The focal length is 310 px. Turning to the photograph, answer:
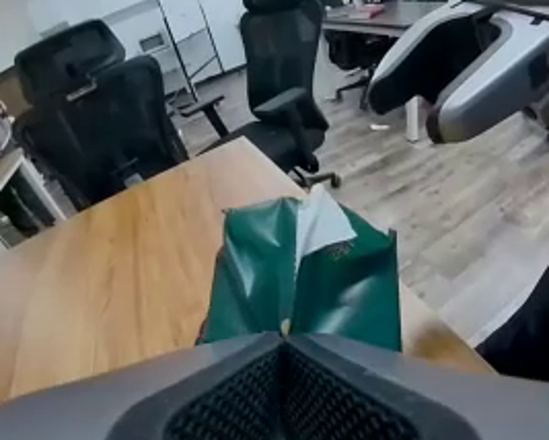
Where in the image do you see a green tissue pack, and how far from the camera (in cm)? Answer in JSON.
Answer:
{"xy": [303, 280], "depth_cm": 12.8}

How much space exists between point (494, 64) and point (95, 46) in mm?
1012

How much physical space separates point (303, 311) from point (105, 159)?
43.25 inches

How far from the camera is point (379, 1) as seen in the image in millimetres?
2305

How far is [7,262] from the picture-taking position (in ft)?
2.089

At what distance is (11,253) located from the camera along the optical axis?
0.662 m

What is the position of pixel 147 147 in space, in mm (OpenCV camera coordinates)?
(-478, -265, 1085)

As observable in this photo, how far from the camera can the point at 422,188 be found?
155.8 cm

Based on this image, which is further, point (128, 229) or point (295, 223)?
point (128, 229)

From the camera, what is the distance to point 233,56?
4.287 metres

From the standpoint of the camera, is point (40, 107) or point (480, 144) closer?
point (40, 107)

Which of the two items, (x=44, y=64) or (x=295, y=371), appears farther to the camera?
(x=44, y=64)

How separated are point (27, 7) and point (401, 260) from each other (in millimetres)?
5003

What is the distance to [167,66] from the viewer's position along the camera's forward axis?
3898 millimetres

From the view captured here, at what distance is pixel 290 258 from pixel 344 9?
2672 mm

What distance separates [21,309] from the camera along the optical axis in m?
0.491

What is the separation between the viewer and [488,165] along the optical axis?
1.519 m

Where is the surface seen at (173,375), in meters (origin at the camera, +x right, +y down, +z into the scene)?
(-0.027, 0.043, 0.081)
